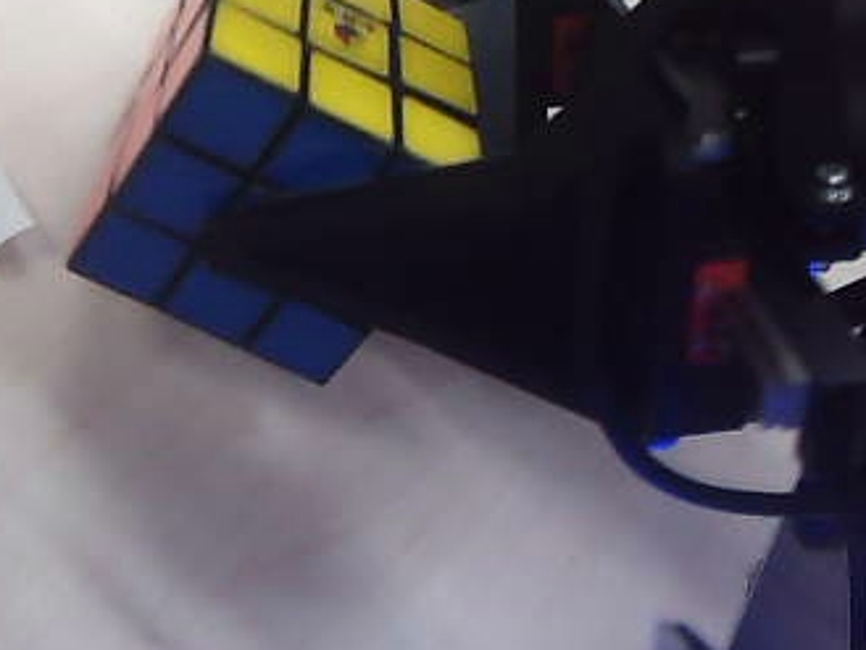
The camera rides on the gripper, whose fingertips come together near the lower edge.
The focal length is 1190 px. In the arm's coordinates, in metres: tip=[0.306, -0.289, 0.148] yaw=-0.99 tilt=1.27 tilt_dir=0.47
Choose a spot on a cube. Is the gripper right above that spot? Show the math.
Cube: pixel (246, 117)
Where the gripper would land: below the image
Error right in the image ≈ 0.013 m
Error up in the image ≈ 0.107 m
Image right, in the arm's axes = (cos(yaw), sin(yaw)) = (cos(-0.99), sin(-0.99)) = (0.549, -0.836)
Image up, in the arm's axes = (-sin(yaw), cos(yaw)) = (0.836, 0.549)
Move = error right × image right + error up × image up = 0.013 × (0.549, -0.836) + 0.107 × (0.836, 0.549) = (0.097, 0.048) m
Target = tip + move = (0.306, -0.289) + (0.097, 0.048) = (0.403, -0.241) m
Length of the move = √(0.097² + 0.048²) = 0.108 m
Lined up (within 0.02 m)? 0.108 ≥ 0.02, so no
